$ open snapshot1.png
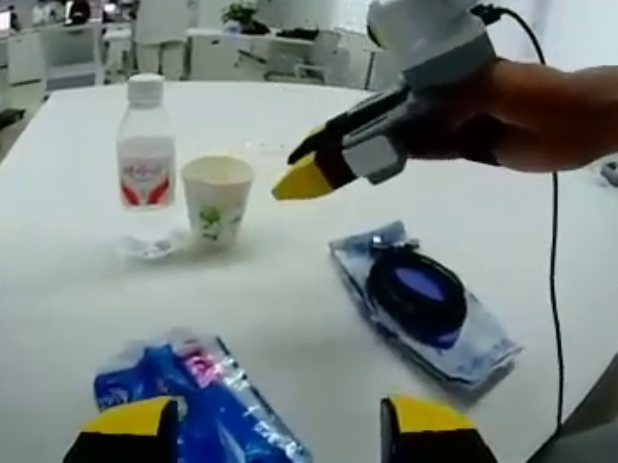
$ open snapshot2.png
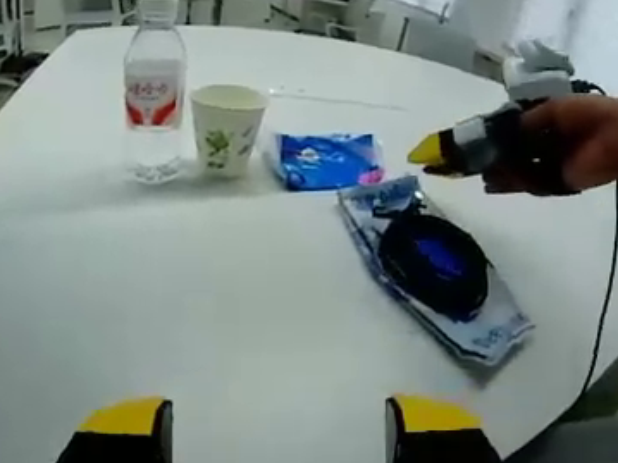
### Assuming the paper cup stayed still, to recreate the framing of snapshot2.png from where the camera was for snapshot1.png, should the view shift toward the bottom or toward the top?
Toward the bottom

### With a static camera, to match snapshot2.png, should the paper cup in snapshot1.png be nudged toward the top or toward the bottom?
Toward the top

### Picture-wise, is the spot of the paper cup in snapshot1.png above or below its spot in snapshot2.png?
Below

